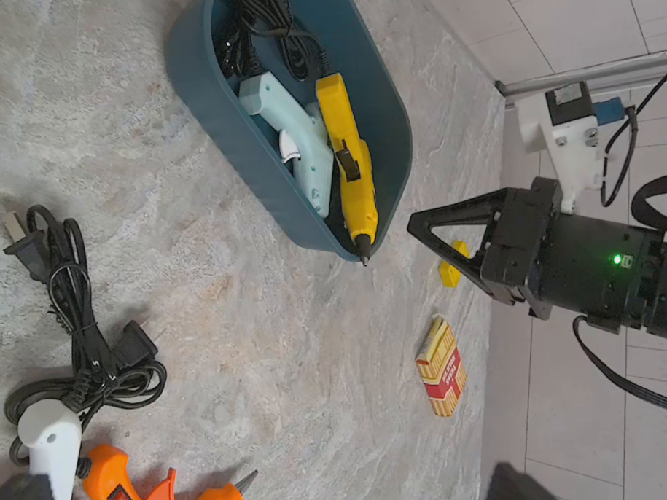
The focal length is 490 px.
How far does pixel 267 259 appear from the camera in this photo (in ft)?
1.364

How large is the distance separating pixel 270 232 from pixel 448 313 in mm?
349

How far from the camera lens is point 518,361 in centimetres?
83.0

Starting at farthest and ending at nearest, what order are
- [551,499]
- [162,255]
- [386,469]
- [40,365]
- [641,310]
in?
[386,469], [162,255], [641,310], [40,365], [551,499]

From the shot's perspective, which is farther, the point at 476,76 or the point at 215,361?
the point at 476,76

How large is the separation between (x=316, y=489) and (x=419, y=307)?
9.40 inches

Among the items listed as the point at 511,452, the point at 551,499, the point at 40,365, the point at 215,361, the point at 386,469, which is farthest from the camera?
the point at 511,452

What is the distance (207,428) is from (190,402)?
0.088 ft

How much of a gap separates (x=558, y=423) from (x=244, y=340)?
58.6 cm

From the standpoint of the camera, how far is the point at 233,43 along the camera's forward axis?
0.373 metres

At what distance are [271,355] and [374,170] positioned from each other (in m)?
0.212

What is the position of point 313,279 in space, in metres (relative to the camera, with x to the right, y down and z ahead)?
(-0.023, 0.026, 0.467)

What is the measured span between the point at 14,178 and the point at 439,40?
568 millimetres

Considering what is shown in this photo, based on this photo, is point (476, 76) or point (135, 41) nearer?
point (135, 41)

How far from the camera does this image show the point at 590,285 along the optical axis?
0.313 m

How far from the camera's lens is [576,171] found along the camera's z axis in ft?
1.140

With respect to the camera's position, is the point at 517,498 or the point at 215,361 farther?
the point at 215,361

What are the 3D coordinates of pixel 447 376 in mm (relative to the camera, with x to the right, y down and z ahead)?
(137, 148, 654)

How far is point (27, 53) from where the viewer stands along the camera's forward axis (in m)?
0.256

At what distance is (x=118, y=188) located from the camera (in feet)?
1.003

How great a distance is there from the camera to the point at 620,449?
0.747 m

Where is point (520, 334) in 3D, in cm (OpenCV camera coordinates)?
(29.0, 12.3, 83.4)

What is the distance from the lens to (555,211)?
0.330 metres
